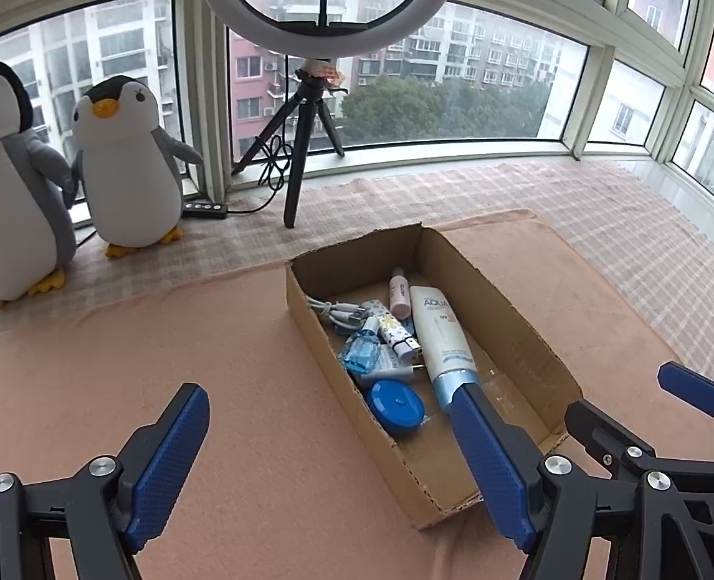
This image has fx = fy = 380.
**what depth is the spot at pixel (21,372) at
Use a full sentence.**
The spot at pixel (21,372) is at a depth of 10.7 in.

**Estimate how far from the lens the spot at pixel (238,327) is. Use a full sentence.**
The spot at pixel (238,327) lies at roughly 14.2 in from the camera.

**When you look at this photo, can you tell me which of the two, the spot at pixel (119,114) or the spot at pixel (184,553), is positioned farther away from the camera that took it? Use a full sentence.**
Between the spot at pixel (119,114) and the spot at pixel (184,553), the greater distance from the camera belongs to the spot at pixel (119,114).

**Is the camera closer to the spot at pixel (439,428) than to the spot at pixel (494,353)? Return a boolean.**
True

